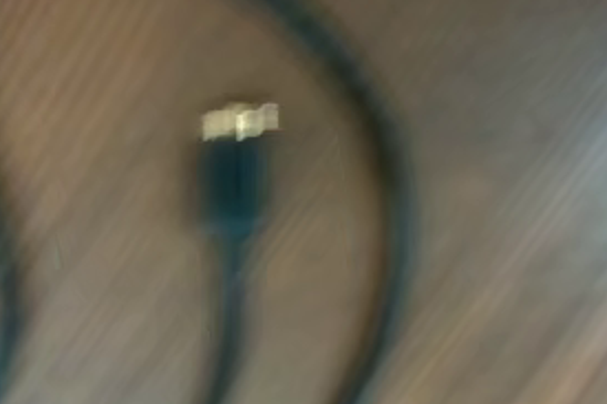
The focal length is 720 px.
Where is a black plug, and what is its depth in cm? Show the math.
Position in the image: (237, 124)
Opposite edges: (232, 239), (241, 104)
Apparent size = √((241 - 232)² + (239 - 104)²) = 135 px
Physical size ≈ 3.1 cm
Distance from the camera = focal length × physical size / apparent size = 720 × 3.1 / 135 = 16.5 cm
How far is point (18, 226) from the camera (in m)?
0.16
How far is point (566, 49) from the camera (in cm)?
16.9
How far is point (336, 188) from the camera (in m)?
0.17
